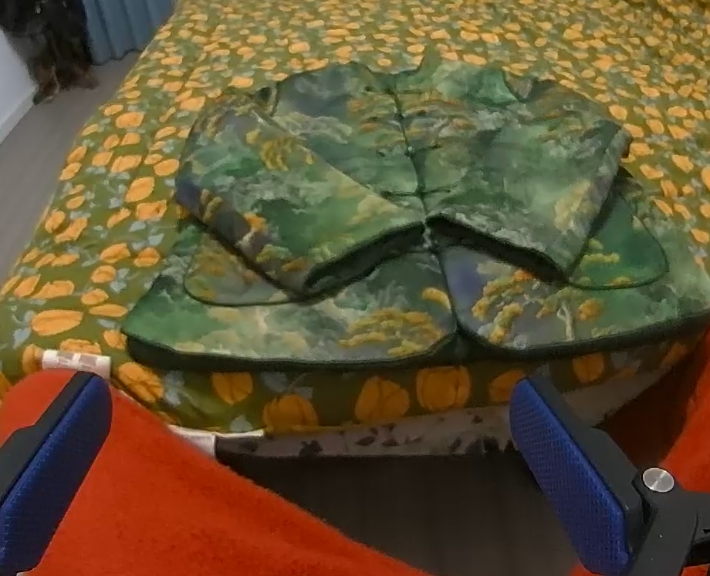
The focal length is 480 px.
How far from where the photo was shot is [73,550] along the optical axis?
0.659ft

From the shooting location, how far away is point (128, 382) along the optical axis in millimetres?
352

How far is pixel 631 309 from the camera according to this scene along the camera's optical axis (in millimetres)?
364

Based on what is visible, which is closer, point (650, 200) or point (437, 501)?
point (650, 200)

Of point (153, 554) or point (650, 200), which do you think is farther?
point (650, 200)

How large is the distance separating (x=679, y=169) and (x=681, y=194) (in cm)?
5.7

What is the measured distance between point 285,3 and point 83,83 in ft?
5.401

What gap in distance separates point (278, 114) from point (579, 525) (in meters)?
0.650

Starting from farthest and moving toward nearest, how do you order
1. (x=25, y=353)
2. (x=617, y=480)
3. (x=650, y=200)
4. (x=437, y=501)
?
(x=437, y=501)
(x=650, y=200)
(x=25, y=353)
(x=617, y=480)

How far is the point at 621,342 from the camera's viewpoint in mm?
358

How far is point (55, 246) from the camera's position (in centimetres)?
52.3

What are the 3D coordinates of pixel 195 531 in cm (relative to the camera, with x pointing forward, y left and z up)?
(23.0, 8.5, -13.9)

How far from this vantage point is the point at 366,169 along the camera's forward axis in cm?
54.1

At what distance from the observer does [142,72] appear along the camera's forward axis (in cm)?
86.1

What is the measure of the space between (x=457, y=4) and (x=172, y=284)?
111.6 cm

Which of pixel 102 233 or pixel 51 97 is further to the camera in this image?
pixel 51 97

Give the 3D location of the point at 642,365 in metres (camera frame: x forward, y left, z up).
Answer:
(0.398, -0.280, -0.081)

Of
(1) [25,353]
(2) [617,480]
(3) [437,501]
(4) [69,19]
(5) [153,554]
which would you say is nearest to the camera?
(2) [617,480]

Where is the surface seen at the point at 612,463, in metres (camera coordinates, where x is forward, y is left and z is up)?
(0.079, -0.051, -0.035)

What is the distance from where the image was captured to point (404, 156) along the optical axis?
562mm

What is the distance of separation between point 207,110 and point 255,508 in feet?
1.618

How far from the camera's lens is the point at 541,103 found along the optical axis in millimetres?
564

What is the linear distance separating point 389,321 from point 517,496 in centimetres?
57.8
